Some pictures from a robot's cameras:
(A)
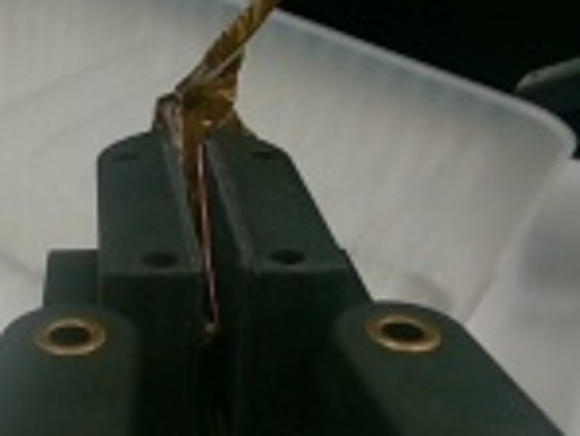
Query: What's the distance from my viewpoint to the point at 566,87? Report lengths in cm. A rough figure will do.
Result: 43 cm.
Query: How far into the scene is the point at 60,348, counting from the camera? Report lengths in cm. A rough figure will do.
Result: 7 cm.
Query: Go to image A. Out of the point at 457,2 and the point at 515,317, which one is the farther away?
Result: The point at 457,2.
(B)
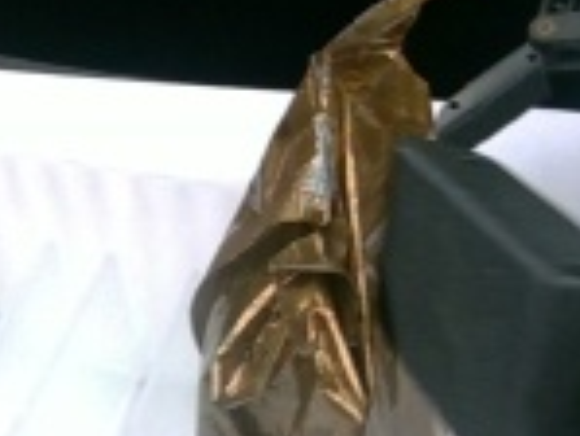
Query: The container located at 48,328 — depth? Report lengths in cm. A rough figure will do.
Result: 29 cm.
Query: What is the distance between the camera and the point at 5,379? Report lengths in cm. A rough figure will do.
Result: 30 cm.
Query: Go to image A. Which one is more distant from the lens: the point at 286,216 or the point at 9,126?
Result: The point at 9,126.
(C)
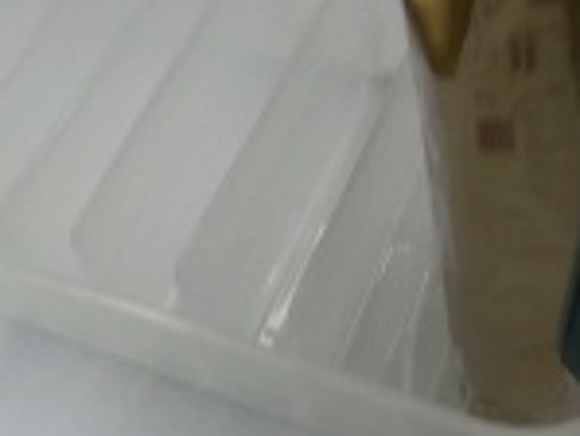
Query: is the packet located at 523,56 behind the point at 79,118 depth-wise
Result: No.
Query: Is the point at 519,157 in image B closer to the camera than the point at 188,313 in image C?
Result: No.
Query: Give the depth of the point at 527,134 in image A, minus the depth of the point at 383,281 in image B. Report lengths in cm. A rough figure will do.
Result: 25 cm.
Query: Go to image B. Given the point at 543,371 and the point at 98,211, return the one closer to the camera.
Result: The point at 543,371.
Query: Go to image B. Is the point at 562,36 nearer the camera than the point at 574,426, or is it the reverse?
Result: The point at 574,426.
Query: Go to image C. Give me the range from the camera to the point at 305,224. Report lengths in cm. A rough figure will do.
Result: 26 cm.
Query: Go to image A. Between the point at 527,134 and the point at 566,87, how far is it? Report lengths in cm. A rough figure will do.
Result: 8 cm.
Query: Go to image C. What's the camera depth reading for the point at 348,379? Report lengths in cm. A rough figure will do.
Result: 18 cm.
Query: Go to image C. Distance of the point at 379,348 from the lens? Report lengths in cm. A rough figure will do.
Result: 23 cm.
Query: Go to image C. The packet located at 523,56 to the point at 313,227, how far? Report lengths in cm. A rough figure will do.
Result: 14 cm.
